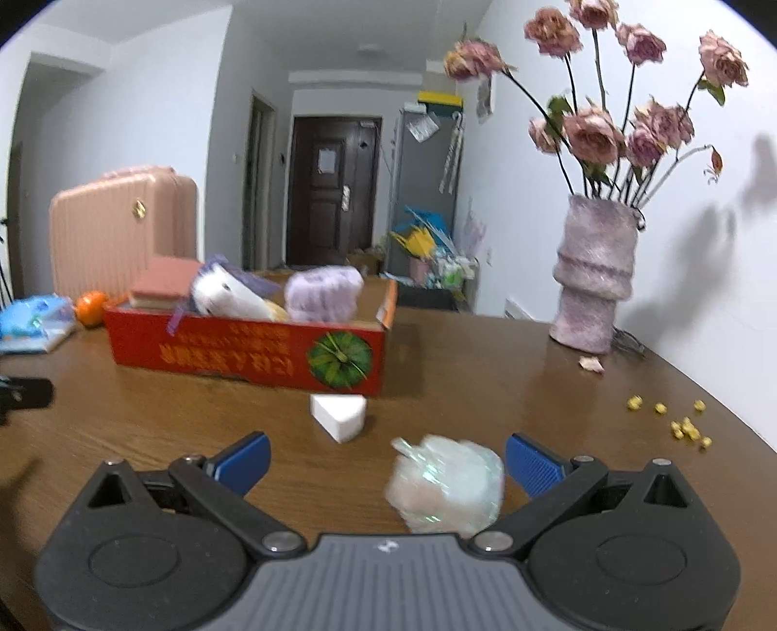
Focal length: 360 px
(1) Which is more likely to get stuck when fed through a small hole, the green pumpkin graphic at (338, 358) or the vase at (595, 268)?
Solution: The vase.
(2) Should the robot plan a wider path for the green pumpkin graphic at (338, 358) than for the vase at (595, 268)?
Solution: No.
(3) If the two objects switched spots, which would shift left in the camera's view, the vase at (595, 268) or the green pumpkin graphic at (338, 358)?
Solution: The vase.
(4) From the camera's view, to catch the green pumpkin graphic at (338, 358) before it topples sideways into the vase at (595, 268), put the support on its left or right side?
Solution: Right.
